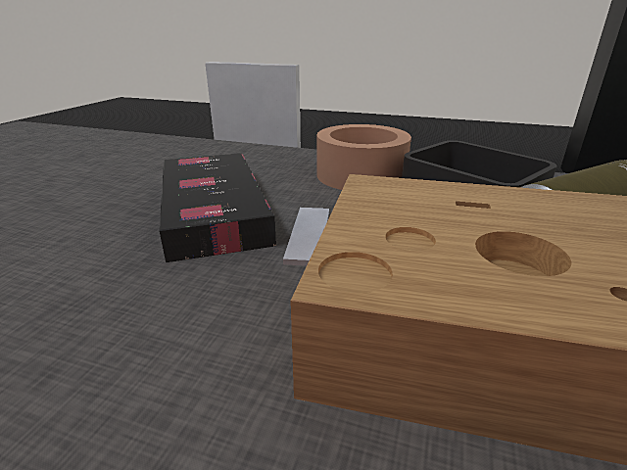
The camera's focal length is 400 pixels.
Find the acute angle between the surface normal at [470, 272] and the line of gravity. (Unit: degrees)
0
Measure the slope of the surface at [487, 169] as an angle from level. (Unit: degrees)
90
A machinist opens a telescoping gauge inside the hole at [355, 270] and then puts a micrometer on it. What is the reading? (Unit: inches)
1.3
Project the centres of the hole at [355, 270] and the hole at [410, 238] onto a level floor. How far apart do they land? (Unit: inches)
1.8
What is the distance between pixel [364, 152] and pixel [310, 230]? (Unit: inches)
4.7
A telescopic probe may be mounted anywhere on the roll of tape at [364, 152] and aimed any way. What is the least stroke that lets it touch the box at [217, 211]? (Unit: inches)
3.2
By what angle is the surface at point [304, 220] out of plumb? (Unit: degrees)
90
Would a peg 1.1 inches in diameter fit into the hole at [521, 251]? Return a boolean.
true
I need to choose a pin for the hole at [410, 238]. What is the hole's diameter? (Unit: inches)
1.0
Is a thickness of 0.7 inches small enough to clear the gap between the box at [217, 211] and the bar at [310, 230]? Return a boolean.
false
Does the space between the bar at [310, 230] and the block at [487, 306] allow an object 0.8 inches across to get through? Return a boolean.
false
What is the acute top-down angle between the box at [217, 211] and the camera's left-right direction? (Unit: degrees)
73
